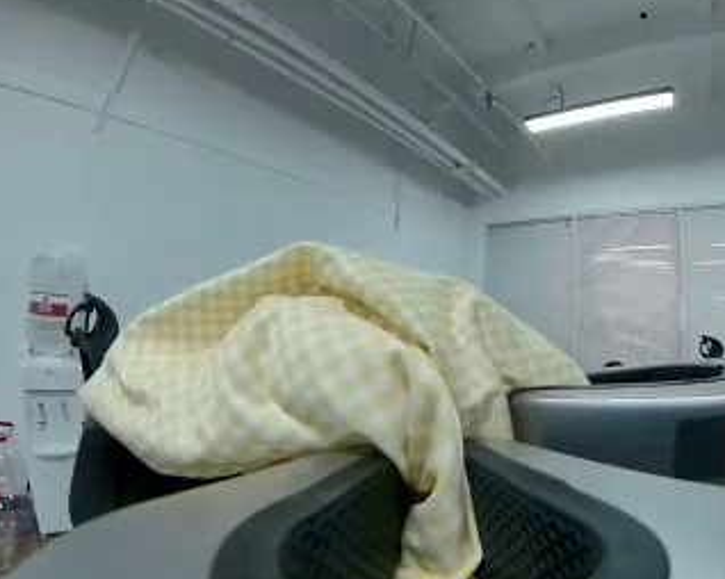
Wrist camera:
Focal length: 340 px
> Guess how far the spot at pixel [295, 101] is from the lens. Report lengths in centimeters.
Roughly 244.1 cm
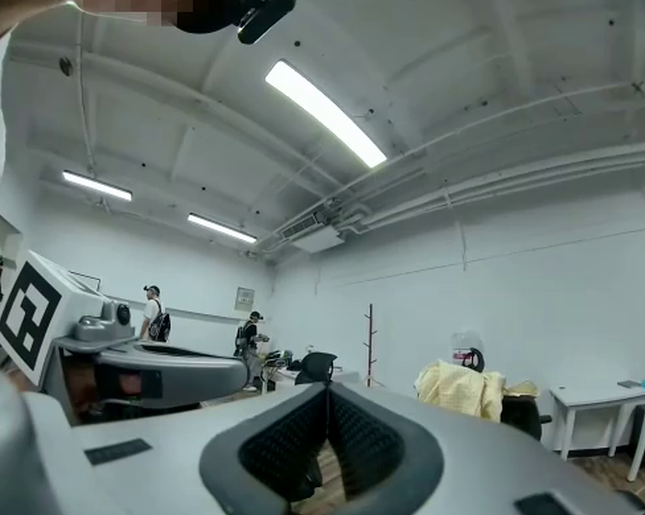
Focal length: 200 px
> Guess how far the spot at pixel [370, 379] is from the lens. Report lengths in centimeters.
Roughly 222.2 cm
